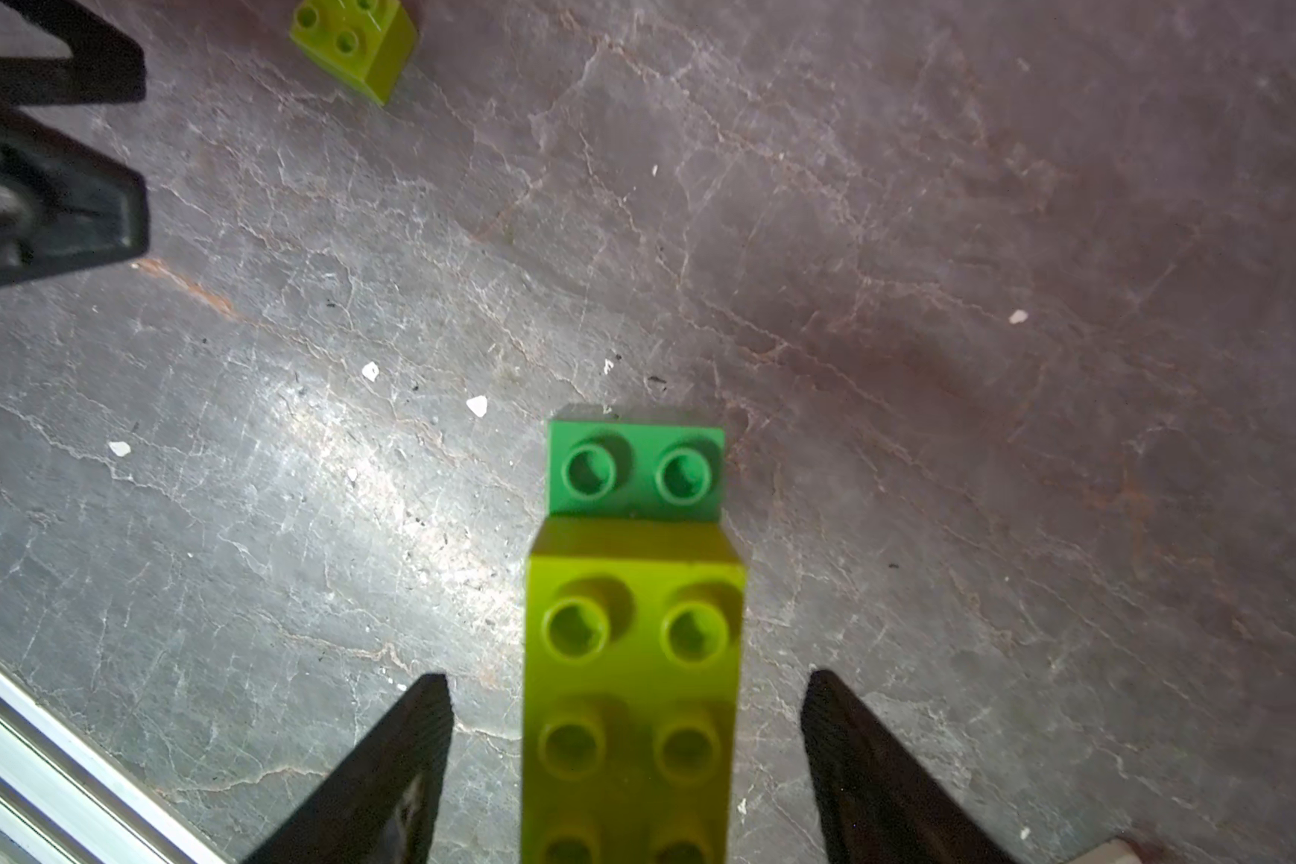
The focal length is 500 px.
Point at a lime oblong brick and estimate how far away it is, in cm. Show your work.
Location: (638, 758)
Edges: (524, 695), (735, 705)
Size in pixels = sqrt((735 - 524)^2 + (705 - 695)^2) = 211 px
Real size: about 3.0 cm
Depth = focal length * real size / size in pixels = 500 * 3.0 / 211 = 7.1 cm
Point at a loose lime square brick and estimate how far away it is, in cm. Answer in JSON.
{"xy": [353, 39], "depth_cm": 18.9}
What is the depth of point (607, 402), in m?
0.223
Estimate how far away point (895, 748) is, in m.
0.078
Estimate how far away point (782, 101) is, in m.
0.212
